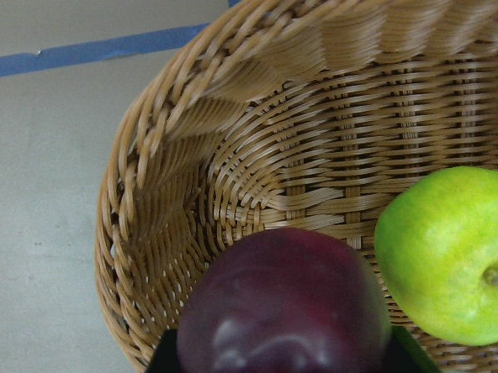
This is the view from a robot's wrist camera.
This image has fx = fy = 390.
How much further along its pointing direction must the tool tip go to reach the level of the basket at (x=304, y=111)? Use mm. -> 63
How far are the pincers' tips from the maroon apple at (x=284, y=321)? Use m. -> 0.048
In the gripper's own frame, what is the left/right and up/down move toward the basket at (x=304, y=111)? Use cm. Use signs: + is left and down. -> (-1.5, -10.0)
